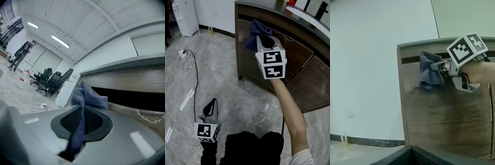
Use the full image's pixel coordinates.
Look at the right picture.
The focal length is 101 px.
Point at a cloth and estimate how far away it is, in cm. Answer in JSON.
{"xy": [430, 72], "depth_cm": 36.9}
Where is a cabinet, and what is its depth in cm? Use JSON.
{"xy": [475, 123], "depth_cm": 36.1}
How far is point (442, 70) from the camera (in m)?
0.328
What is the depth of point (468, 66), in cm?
24.9
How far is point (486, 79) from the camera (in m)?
0.231
